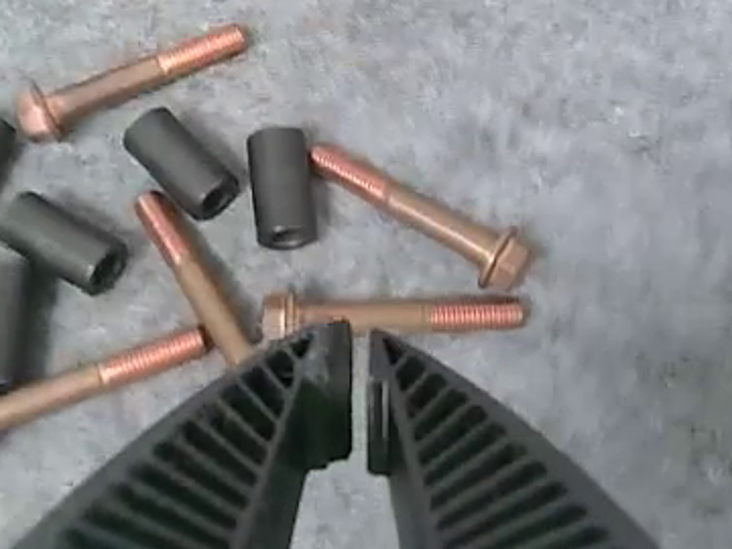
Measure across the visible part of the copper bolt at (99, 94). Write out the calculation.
Real size ~ 7.2 cm
Edges: (17, 119), (245, 50)
Size in pixels = sqrt((245 - 17)**2 + (119 - 50)**2) = 238 px
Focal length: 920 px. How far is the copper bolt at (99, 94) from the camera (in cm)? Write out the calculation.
Distance = focal length * real size / size in pixels = 920 * 7.2 / 238 = 27.8 cm
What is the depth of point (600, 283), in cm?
27.1
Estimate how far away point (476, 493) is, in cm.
9.6
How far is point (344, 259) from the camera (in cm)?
27.3
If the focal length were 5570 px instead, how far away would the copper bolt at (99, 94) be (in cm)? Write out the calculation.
Distance = focal length * real size / size in pixels = 5570 * 7.2 / 238 = 168.5 cm
